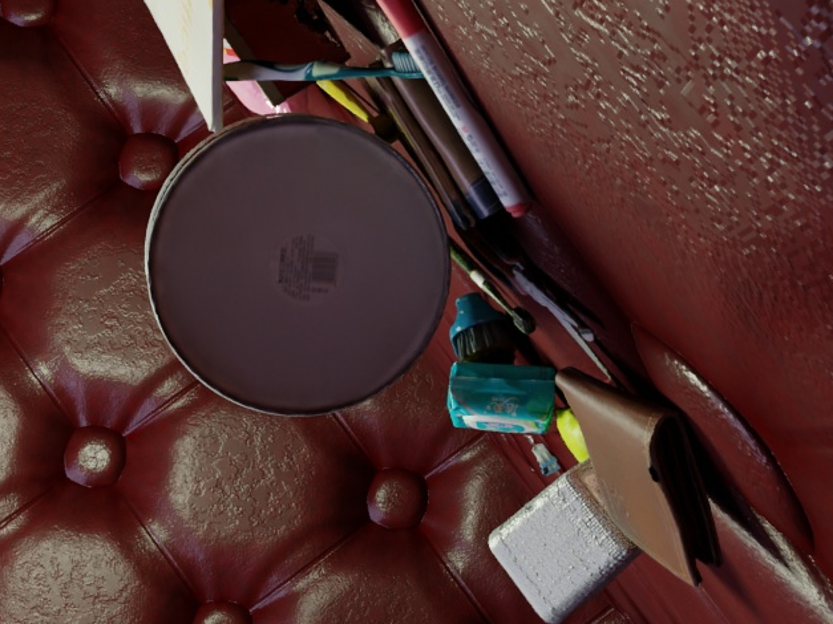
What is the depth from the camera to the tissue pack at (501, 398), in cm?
109.5
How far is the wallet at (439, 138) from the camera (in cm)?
73.2
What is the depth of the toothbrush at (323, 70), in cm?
70.6
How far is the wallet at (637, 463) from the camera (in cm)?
75.6
